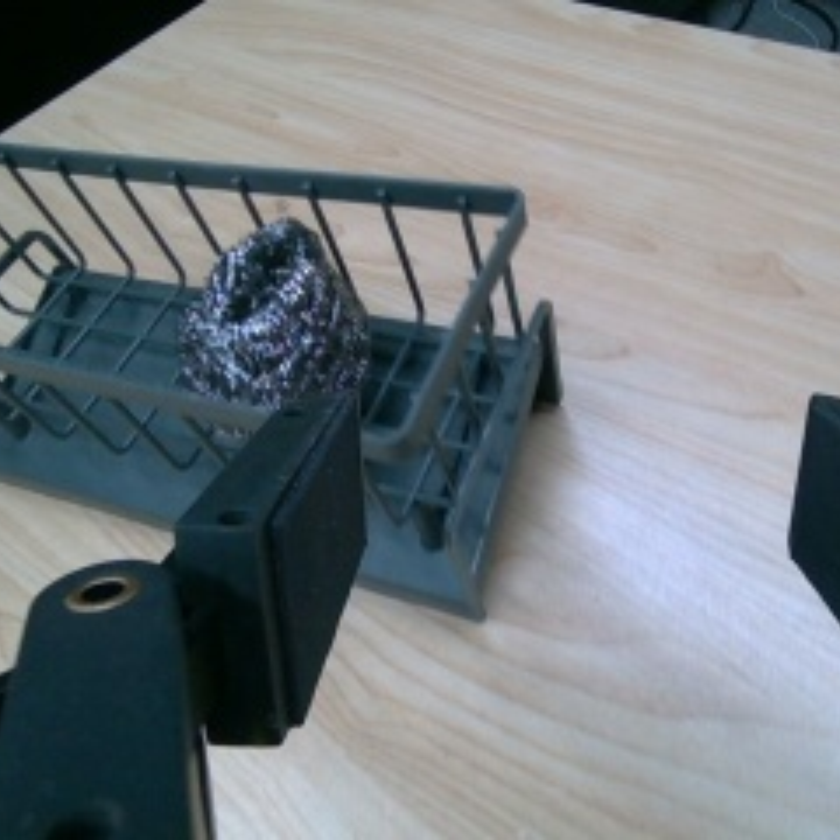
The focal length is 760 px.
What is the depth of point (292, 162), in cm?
42.5
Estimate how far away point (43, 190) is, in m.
0.449
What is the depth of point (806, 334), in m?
0.299
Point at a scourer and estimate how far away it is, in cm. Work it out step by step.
Pixel: (274, 316)
Opposite edges: (183, 315), (365, 315)
Span in the image = 365 − 183 = 182 px
True span ≈ 5.2 cm
Distance = focal length × true span / span in the image = 760 × 5.2 / 182 = 21.7 cm
